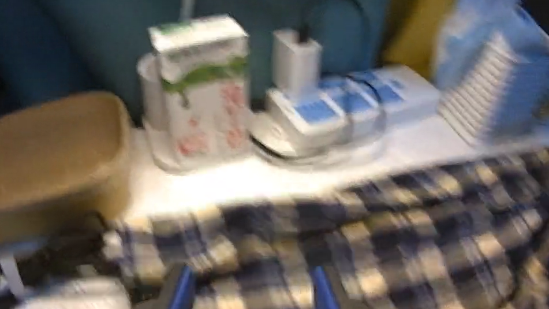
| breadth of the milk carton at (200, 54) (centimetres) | 6.5 |
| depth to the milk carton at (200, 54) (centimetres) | 23.6 |
